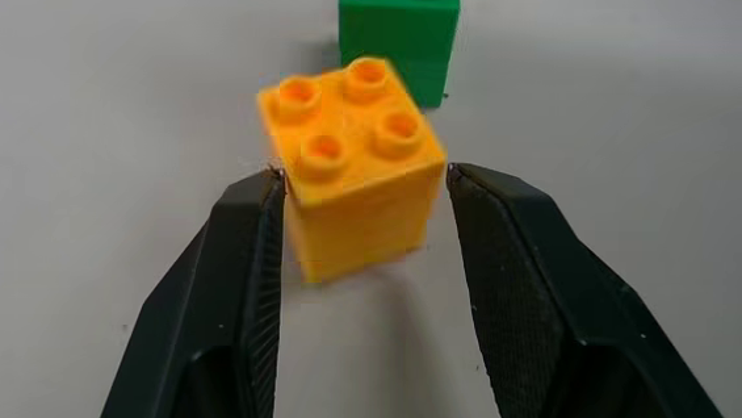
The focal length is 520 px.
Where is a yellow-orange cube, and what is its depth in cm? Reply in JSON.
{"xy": [361, 155], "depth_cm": 9.9}
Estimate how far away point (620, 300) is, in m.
0.06
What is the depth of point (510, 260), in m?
0.07
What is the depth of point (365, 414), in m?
0.10
